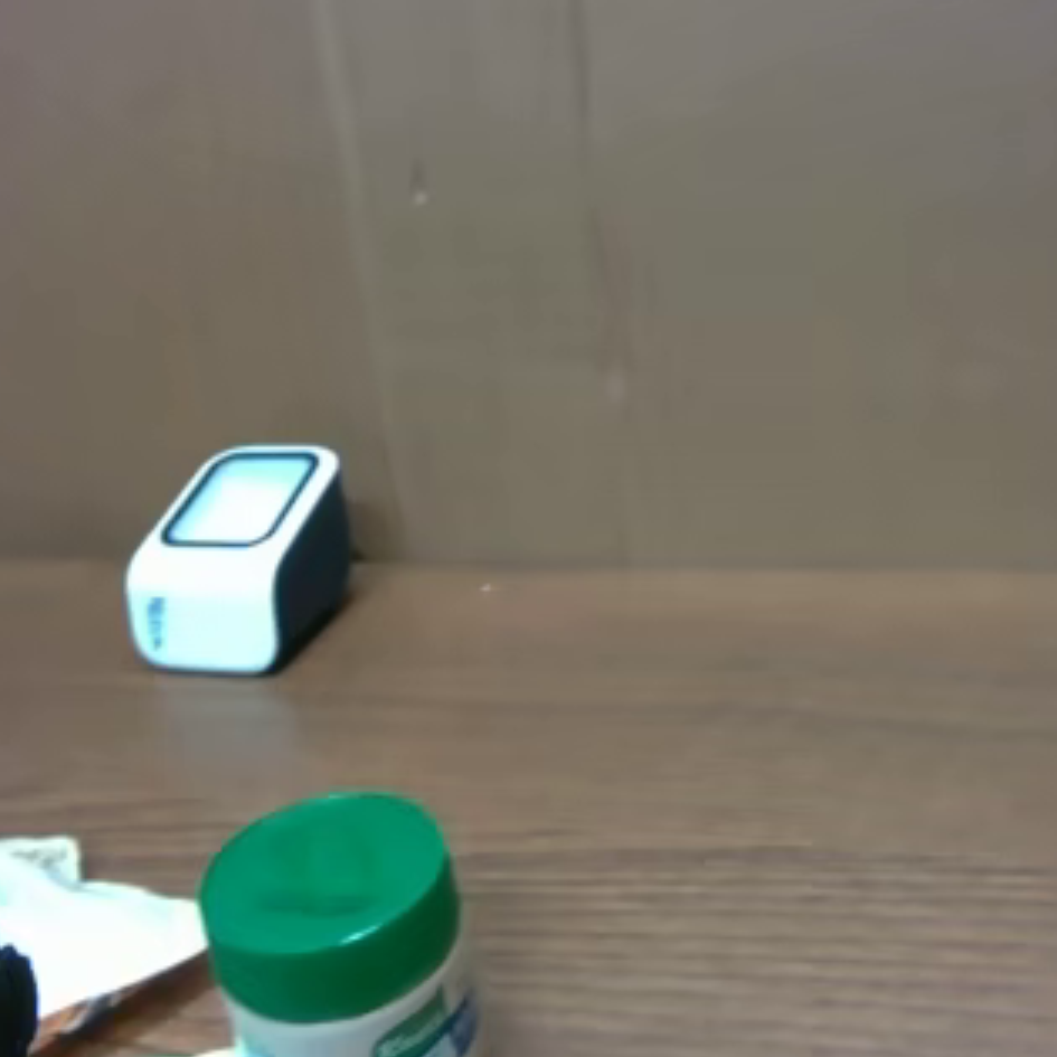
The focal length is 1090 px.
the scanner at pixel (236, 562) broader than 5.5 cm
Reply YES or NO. YES
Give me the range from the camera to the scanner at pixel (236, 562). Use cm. roughly 55.8 cm
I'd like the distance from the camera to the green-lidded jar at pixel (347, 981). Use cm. roughly 26.3 cm
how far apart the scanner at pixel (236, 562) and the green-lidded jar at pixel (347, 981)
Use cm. roughly 33.7 cm
